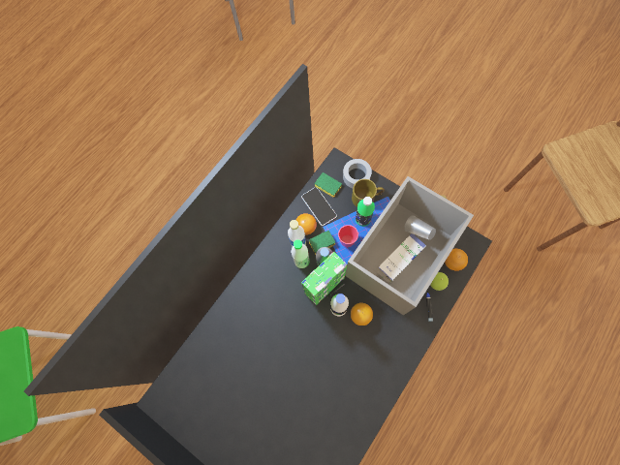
What is the distance between the camera and the cup at (419, 228)? [centimetres] Roughly is fine.
Roughly 144 centimeters.

how far away is the surface at (529, 373) from the camera in this shot
[centimetres] Roughly is fine.
The depth is 200 centimeters.

Work out how far the bottle at (364, 211) is from the camera's viewpoint. [centimetres] Roughly is fine.
Somewhere near 145 centimeters.

